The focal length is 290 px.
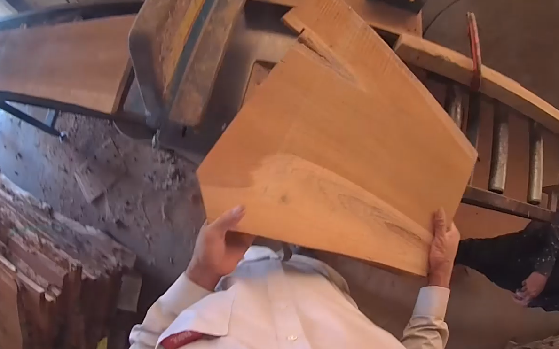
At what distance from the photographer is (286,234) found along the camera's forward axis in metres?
0.437

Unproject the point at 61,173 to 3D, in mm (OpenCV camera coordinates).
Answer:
(-1524, 18, 1595)

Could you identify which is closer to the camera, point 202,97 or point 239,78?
point 202,97

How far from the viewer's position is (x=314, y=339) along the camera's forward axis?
26.9 cm

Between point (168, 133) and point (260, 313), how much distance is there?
0.512 m

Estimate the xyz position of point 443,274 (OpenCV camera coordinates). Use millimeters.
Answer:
(321, 200, 476)

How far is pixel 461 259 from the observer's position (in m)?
1.333

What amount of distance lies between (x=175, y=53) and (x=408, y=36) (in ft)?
1.823

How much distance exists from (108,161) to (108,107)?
1.147 metres

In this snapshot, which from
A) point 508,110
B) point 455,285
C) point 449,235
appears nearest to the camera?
point 449,235

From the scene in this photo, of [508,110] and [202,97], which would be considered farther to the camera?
[508,110]

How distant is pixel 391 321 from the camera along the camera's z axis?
158.5cm

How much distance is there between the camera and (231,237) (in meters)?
0.434

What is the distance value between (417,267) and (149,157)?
1530 millimetres

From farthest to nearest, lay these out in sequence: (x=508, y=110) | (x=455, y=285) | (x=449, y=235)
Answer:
(x=455, y=285)
(x=508, y=110)
(x=449, y=235)

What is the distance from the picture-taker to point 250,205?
0.419 metres

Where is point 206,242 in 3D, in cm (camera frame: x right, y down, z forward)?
(-10.2, 9.6, 39.0)

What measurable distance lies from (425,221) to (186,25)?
23.70 inches

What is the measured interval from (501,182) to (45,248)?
1.650m

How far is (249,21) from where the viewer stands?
0.775m

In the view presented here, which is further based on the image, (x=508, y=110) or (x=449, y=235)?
(x=508, y=110)

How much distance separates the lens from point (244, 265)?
498mm

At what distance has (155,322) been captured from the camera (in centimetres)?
37.7
